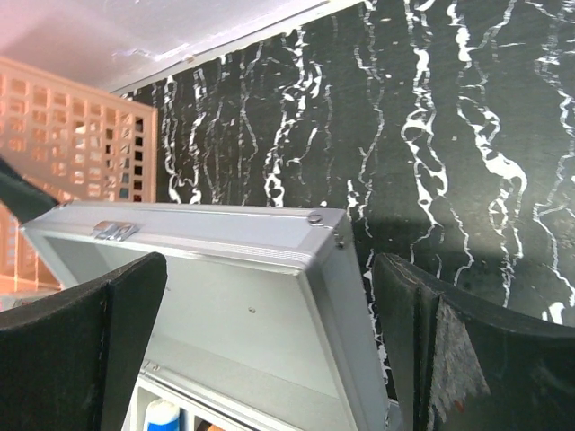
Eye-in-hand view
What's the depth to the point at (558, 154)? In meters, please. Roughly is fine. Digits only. 0.25
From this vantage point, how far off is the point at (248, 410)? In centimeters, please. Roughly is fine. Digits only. 25
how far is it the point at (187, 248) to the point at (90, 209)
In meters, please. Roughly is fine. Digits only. 0.13
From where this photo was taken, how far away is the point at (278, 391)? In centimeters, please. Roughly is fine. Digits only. 26
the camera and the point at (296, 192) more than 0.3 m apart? Yep
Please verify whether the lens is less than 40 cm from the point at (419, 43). Yep
